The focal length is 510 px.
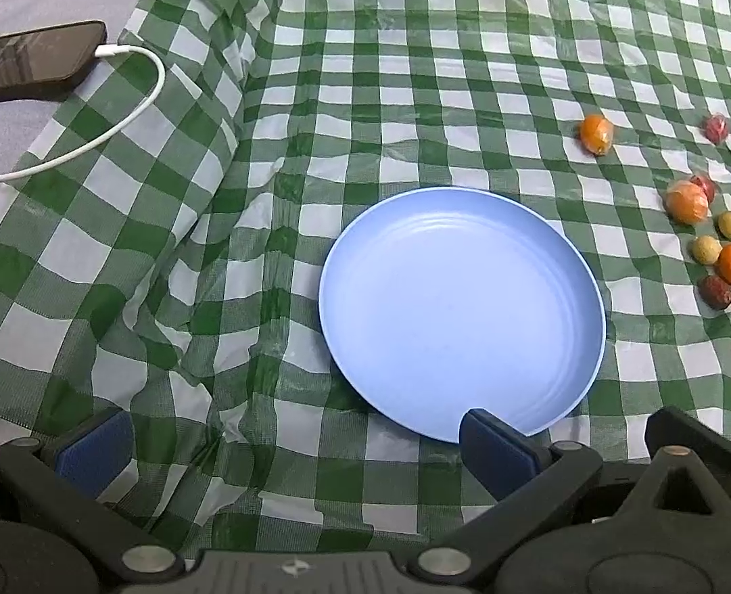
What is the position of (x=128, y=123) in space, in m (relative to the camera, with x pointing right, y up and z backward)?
(-0.151, 0.113, -0.286)

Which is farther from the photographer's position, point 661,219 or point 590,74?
point 590,74

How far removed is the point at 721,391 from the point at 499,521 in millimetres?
347

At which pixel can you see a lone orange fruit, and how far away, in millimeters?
(597,134), 436 millimeters

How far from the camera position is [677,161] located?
448mm

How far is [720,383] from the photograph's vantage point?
0.312 metres

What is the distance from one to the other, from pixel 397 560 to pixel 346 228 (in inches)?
12.02

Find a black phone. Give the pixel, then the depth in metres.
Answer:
(4, 67), 0.242 metres

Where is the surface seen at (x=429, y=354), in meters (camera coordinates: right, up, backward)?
(0.042, -0.038, -0.330)

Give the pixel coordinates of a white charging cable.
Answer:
(100, 139)

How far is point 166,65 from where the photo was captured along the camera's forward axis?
0.982 ft

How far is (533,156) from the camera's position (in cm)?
44.2

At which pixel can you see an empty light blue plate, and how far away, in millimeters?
(457,306), 350 millimeters

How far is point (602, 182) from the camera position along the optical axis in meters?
0.428

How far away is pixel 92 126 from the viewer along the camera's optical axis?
0.266 m

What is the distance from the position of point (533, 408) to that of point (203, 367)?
0.218m

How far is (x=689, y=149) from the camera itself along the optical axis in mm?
457

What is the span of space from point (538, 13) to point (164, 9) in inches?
17.06

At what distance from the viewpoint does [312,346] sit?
315 millimetres

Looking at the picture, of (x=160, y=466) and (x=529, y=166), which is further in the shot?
(x=529, y=166)
